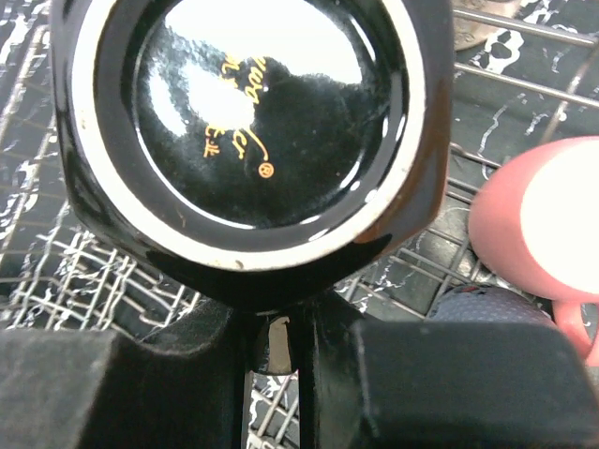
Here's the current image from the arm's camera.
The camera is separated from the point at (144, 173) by 6.9 cm.
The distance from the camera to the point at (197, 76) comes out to 6.5 cm.
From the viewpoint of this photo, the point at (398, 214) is 7.6 cm away.
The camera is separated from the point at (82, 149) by 6.7 cm.
